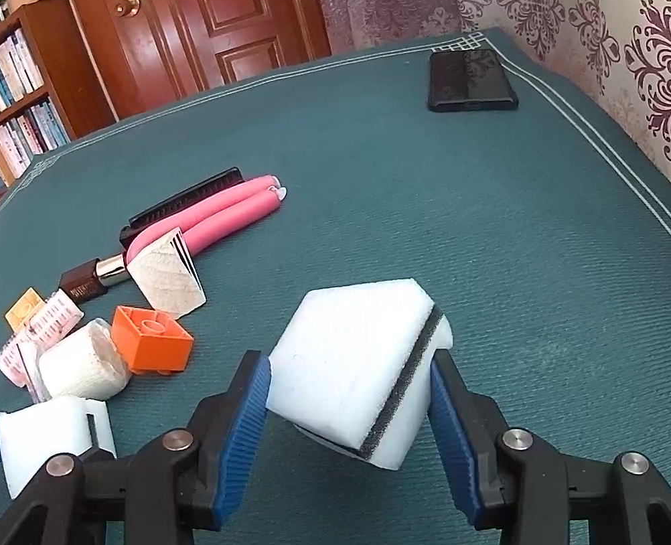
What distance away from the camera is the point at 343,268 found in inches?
8.66

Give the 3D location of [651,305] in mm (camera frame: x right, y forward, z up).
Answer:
(149, 152, -18)

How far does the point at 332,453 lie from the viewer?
150 mm

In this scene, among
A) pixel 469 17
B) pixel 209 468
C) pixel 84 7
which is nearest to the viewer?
pixel 209 468

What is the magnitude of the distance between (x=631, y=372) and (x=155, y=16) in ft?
4.312

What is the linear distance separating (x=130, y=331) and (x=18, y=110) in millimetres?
1353

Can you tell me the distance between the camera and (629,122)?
0.239 metres

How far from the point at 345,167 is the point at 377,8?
1.119 feet

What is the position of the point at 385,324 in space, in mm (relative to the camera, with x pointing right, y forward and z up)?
(13, 108, -14)

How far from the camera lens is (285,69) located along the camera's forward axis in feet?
1.660

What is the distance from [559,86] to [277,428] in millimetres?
363

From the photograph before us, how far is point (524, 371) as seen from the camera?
0.501 feet

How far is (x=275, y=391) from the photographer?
4.57 inches

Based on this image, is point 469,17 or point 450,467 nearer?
point 450,467

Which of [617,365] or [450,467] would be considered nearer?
[450,467]

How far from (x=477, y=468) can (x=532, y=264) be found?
0.470 feet

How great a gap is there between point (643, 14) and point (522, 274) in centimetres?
19.2

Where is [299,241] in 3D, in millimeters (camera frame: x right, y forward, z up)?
(-22, 244, 18)

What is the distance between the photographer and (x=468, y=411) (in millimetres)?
89

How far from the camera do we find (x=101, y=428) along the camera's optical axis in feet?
0.489

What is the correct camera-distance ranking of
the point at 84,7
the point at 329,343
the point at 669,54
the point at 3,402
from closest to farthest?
the point at 329,343 → the point at 669,54 → the point at 3,402 → the point at 84,7

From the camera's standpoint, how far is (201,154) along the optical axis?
0.369 meters

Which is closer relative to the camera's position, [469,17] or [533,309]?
[533,309]
